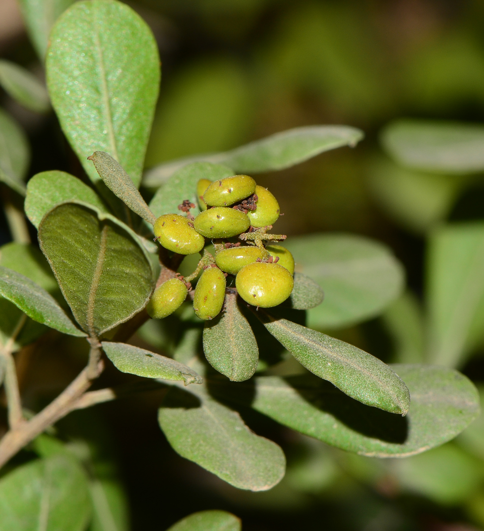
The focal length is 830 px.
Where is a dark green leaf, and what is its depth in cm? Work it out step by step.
Pixel: (343, 365)
Endpoints: (259, 312), (409, 404)
Size in the image = √((409 − 259)² + (404 − 312)²) = 176 px
Physical size ≈ 2.1 cm
Distance from the camera = focal length × physical size / size in the image = 830 × 2.1 / 176 = 9.9 cm
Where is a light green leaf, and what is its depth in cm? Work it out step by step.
Pixel: (372, 424)
Endpoints: (240, 396), (478, 413)
Size in the image = √((478 − 240)² + (413 − 396)²) = 239 px
Physical size ≈ 3.3 cm
Distance from the camera = focal length × physical size / size in the image = 830 × 3.3 / 239 = 11.5 cm
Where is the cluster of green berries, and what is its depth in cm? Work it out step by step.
Pixel: (230, 257)
Endpoints: (162, 317), (266, 190)
Size in the image = √((266 − 162)² + (317 − 190)²) = 164 px
Physical size ≈ 2.0 cm
Distance from the camera = focal length × physical size / size in the image = 830 × 2.0 / 164 = 10.1 cm
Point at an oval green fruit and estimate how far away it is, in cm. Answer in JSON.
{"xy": [264, 284], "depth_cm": 9.5}
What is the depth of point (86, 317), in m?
0.10
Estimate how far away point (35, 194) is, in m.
0.10
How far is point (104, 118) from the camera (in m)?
0.12
